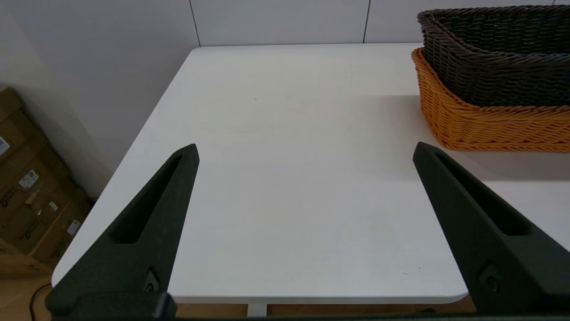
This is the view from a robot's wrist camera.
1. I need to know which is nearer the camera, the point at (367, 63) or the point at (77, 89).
the point at (367, 63)
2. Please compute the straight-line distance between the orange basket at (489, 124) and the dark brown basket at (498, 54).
3.4 inches
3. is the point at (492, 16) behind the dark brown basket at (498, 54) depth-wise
yes
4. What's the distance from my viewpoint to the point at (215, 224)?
12.8 inches
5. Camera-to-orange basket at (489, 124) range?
14.4 inches
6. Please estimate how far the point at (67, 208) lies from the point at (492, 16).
57.9 inches
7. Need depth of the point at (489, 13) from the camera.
17.5 inches
